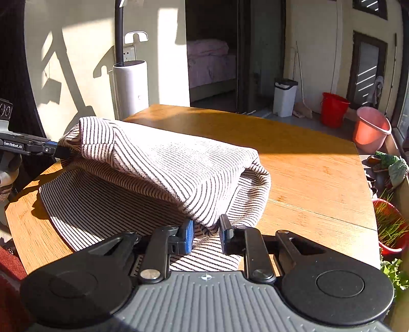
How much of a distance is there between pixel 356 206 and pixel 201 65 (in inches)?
76.71

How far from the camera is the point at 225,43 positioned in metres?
1.815

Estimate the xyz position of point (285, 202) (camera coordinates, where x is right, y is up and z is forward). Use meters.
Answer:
(0.097, -0.035, 0.221)

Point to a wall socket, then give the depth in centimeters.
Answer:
(129, 54), 61.0 centimeters

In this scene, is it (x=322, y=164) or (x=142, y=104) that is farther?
(x=142, y=104)

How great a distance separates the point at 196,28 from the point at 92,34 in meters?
1.352

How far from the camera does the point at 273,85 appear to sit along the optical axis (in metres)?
1.972

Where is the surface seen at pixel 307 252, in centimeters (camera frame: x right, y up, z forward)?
(4.5, -3.4, 7.1)

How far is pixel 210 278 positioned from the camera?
0.057 meters

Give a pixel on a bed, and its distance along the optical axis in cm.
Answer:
(210, 64), 181.4 cm

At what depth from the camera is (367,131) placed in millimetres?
1195

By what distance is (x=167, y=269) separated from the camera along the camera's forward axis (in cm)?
6.1

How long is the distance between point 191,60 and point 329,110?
1.484m

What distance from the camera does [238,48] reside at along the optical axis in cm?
135.2

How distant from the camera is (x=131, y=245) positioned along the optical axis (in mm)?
75

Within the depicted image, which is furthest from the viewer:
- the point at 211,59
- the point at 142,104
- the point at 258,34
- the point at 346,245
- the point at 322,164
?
the point at 211,59

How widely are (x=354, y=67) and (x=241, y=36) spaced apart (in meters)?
1.352

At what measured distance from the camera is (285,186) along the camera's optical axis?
244 millimetres

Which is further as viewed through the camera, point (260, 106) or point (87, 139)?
point (260, 106)
